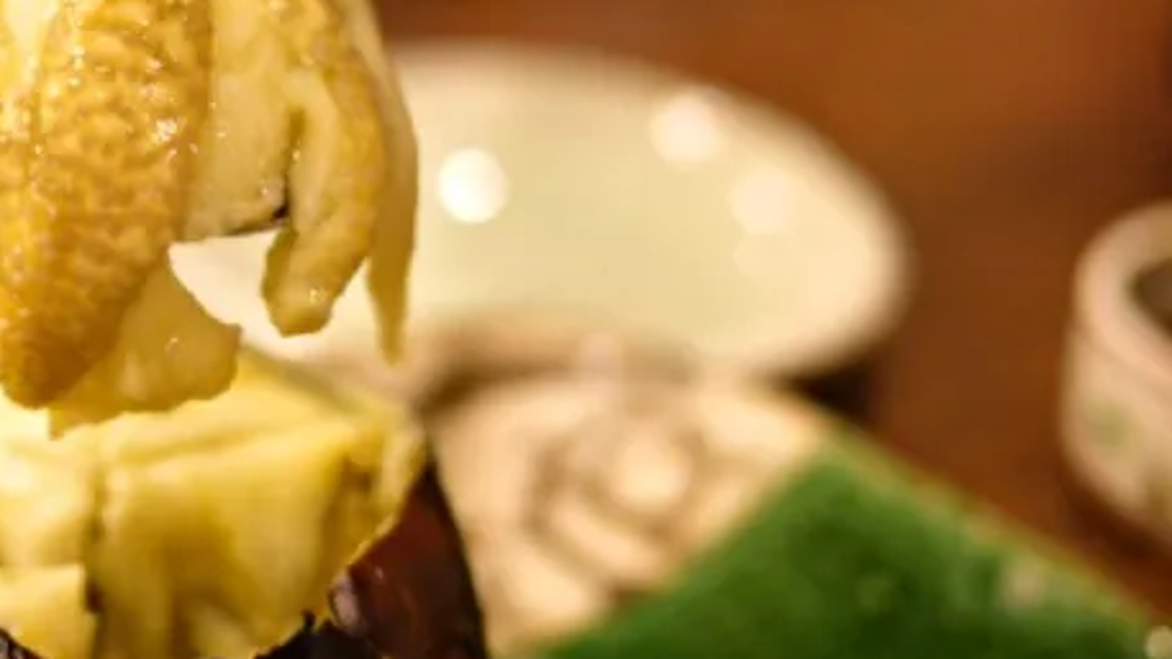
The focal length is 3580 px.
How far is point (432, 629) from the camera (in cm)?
34.8
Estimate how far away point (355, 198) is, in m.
0.335
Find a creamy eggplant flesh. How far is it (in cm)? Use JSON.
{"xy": [160, 96], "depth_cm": 32.4}
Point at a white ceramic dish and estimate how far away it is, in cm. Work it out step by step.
Pixel: (627, 214)
Edge pixels: (191, 250), (904, 250)
Size in the image = 904 - 191 = 713 px
Actual size ~ 11.0 cm
Depth = focal length * actual size / size in the image = 3580 * 11.0 / 713 = 55.2 cm
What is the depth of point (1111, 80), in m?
0.608
